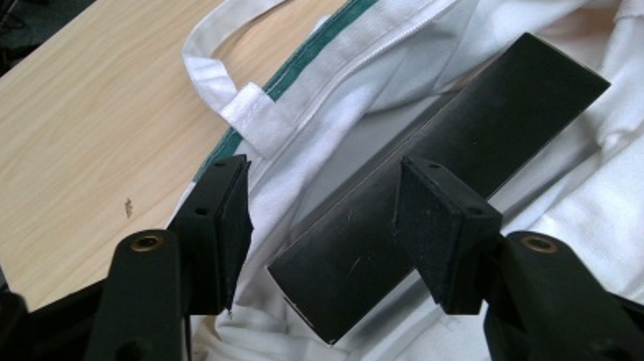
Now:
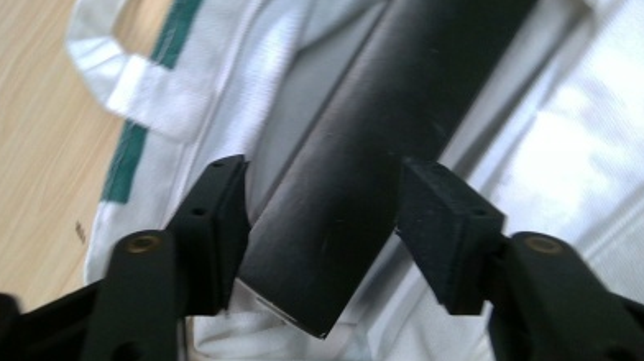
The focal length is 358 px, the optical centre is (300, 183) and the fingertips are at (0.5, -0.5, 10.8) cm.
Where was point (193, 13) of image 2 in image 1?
[303, 66]
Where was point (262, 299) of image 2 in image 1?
[288, 299]
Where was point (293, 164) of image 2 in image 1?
[342, 199]
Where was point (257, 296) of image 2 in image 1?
[282, 296]
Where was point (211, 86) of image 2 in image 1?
[297, 121]
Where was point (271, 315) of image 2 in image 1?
[281, 322]
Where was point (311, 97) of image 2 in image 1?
[361, 153]
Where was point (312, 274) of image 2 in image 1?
[336, 289]
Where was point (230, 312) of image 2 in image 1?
[250, 307]
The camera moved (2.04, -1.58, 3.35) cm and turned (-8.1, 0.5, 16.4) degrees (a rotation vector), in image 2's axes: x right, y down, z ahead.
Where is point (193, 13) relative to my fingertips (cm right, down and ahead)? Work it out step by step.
Same point in image 1: (303, 66)
Lens distortion: small
With the camera's turn undone = (303, 66) rotated by (8.1, -0.5, -16.4) degrees = (257, 12)
Parallax in x = 257 - 193 = 64 px
Pixels from centre = 257 - 300 = -43 px
Depth = (focal length · move right - pixels from centre · move ahead) / parallax = (358 · 2.04 - (-43) · 3.35) / 64 = (730.32 - (-144.05)) / 64 = 874.37 / 64 = 13.7 cm
Right of the camera = (x - centre x) · depth / focal length = (193 - 300) · 13.7 / 358 = -4.1 cm
Down from the camera = (y - centre y) · depth / focal length = (13 - 183) · 13.7 / 358 = -6.5 cm
From the fingertips = (right, down, depth) - fingertips = (-4.1, -6.5, 13.7) - (0.5, -0.5, 10.8) = (-4.6, -6.0, 2.9) cm
Between the fingers? no
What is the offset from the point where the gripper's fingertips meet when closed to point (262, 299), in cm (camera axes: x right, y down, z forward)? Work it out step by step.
Same point in image 1: (288, 299)
Lens distortion: small
With the camera's turn undone = (288, 299) rotated by (8.1, -0.5, -16.4) degrees = (310, 245)
Parallax in y = 245 - 299 = -54 px
Pixels from centre = 245 - 183 = 62 px
Depth = (focal length · move down - pixels from centre · move ahead) / parallax = (358 · (-1.58) - 62 · 3.35) / (-54) = (-565.64 - 207.7) / (-54) = -773.34 / (-54) = 14.3 cm
Right of the camera = (x - centre x) · depth / focal length = (262 - 300) · 14.3 / 358 = -1.5 cm
Down from the camera = (y - centre y) · depth / focal length = (299 - 183) · 14.3 / 358 = 4.6 cm
From the fingertips = (right, down, depth) - fingertips = (-1.5, 4.6, 14.3) - (0.5, -0.5, 10.8) = (-2.0, 5.1, 3.5) cm
Between the fingers? no
